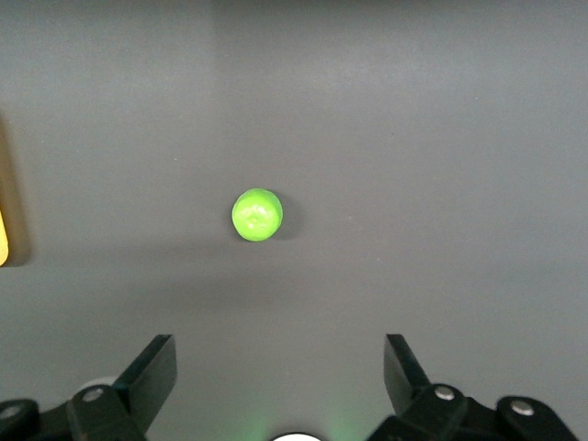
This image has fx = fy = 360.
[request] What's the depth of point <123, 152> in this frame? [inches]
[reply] 21.8 inches
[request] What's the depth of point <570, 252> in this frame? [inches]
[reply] 23.2 inches
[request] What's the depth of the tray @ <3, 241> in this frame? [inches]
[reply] 22.2 inches
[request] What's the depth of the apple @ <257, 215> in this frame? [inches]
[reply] 20.1 inches
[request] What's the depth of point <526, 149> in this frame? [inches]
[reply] 21.6 inches
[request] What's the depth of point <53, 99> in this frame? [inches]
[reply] 21.0 inches
